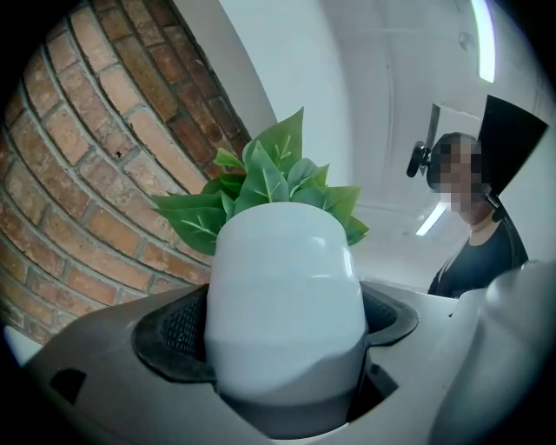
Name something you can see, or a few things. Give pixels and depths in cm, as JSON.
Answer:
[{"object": "white flower pot", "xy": [283, 296], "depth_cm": 5.5}]

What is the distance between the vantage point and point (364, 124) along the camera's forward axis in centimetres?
130.9

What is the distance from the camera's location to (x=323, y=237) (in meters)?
0.077

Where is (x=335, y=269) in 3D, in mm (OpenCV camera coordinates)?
(29, 26, 66)

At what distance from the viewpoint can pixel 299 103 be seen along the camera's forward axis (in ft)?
0.974

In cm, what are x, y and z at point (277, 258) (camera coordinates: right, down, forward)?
(-0.2, 1.8, 6.5)

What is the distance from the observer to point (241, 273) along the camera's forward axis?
6.4cm

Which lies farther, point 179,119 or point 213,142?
point 213,142

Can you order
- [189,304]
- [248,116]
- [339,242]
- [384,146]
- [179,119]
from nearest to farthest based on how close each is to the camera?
[189,304] < [339,242] < [179,119] < [248,116] < [384,146]

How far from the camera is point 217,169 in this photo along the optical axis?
0.978ft

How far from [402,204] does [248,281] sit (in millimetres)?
2507

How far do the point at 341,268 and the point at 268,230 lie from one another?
0.047 meters

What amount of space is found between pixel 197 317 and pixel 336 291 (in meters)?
0.084

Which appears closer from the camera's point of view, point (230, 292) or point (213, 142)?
point (230, 292)

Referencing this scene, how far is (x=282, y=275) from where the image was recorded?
60 mm

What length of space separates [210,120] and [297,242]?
359mm

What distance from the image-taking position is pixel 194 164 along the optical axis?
248 mm

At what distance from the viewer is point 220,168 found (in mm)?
303
